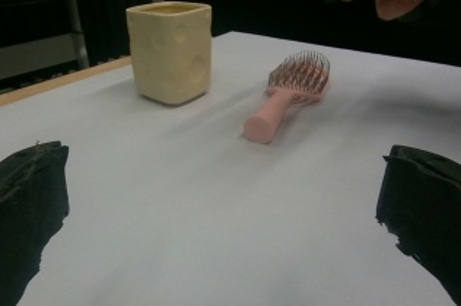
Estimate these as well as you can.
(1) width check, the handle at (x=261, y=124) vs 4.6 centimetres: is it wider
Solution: No.
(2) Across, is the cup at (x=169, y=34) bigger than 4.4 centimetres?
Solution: Yes.
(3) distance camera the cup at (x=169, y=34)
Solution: 34 centimetres.
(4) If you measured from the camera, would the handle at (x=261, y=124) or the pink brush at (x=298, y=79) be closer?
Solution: It's the handle.
